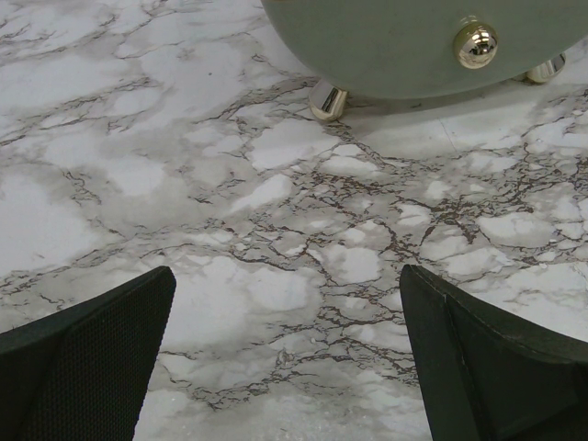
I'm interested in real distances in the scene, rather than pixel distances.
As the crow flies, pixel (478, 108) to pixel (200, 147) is 0.19 m.
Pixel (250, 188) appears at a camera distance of 0.25 m.
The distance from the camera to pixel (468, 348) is 0.09 m.
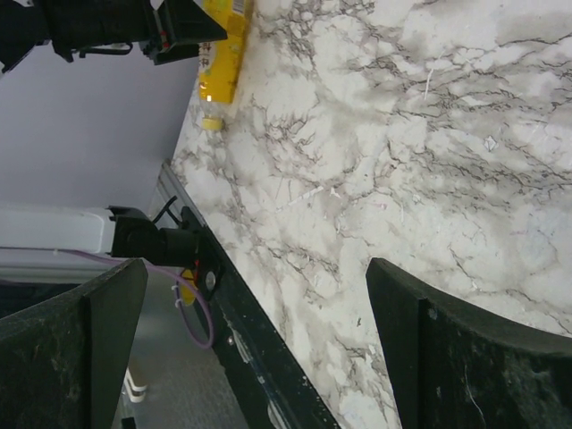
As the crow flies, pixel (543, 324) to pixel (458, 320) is 0.20 m.
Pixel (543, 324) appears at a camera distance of 0.24 m.
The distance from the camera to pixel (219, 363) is 0.55 m.
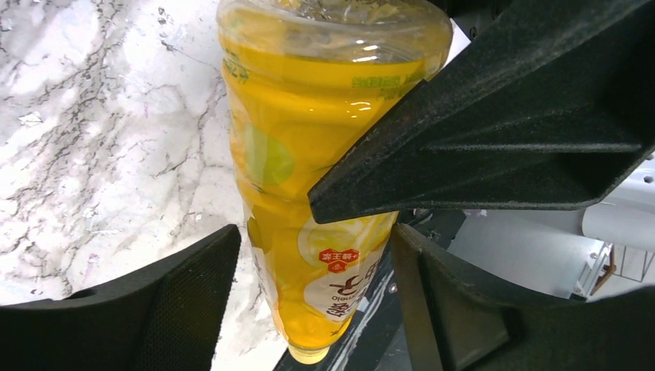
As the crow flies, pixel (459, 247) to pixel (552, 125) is 0.40 m.
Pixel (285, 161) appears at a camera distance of 0.09 m.
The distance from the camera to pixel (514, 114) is 0.08 m.
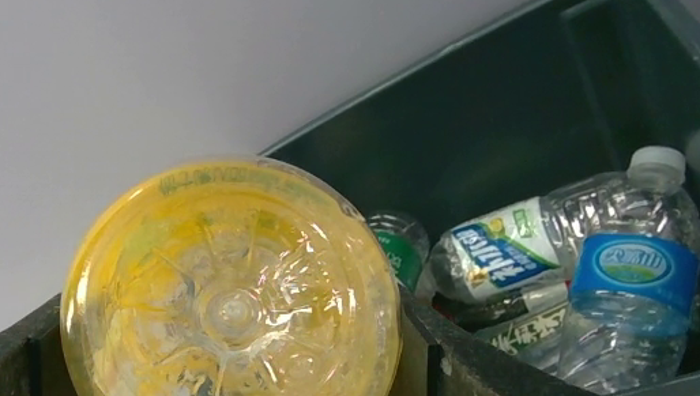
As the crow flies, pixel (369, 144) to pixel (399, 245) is 0.08 m.
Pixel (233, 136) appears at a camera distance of 0.47 m.
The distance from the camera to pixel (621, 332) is 0.36 m.
